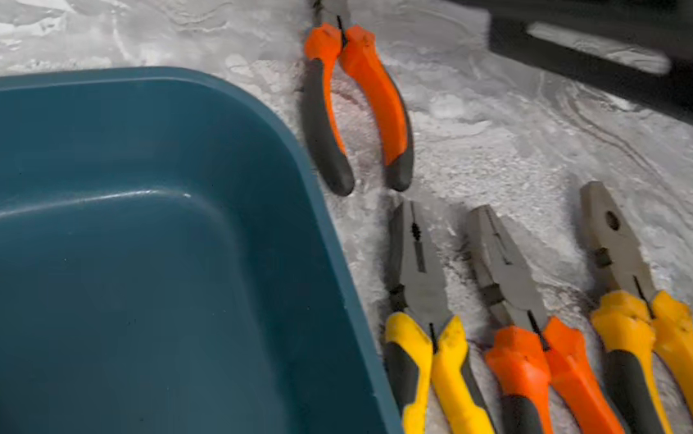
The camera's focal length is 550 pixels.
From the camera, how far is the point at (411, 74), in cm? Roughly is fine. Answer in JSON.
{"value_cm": 33}
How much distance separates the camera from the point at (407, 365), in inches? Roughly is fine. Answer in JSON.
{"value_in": 9}
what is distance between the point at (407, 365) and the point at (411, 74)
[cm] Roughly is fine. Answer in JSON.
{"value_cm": 17}
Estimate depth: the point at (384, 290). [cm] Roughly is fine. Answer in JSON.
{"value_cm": 26}
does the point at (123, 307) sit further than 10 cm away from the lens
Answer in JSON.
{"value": true}
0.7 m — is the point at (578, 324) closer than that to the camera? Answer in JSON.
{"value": true}
